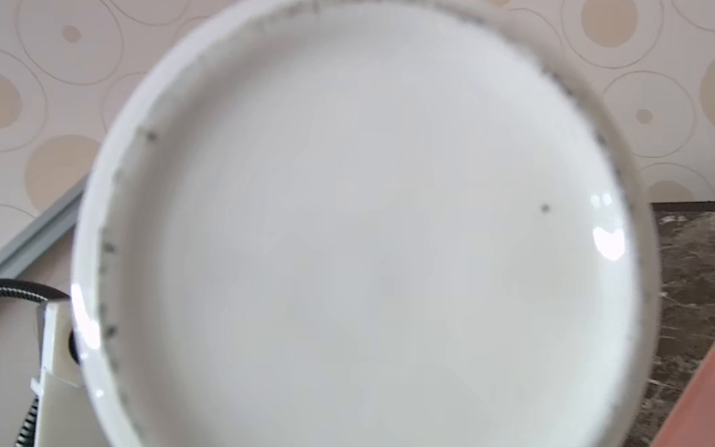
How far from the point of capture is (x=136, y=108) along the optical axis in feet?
0.18

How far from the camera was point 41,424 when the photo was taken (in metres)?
0.15

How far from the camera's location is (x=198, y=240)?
57 mm

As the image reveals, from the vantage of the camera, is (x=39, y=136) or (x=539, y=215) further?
(x=39, y=136)

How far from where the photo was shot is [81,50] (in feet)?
1.92

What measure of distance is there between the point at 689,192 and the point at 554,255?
605 millimetres

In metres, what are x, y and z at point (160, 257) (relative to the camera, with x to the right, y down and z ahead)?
(-0.023, 0.004, 0.056)

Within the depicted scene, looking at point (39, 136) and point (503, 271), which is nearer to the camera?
point (503, 271)

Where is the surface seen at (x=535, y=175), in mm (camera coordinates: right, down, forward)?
(22, -5, 57)

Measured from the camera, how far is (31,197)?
558 mm

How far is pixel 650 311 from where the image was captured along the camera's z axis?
0.05 metres

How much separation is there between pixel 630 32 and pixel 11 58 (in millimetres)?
665

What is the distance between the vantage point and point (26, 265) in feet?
1.75

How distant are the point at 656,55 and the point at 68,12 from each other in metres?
0.65

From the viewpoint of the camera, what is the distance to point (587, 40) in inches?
20.34

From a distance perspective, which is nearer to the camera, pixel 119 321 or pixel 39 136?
pixel 119 321

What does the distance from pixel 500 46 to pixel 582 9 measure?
0.53 m

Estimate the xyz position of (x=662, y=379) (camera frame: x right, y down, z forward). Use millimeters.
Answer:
(267, 129, 373)

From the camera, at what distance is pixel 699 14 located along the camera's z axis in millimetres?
426

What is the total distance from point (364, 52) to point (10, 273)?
61.5cm

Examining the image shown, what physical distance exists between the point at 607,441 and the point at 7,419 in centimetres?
68.7
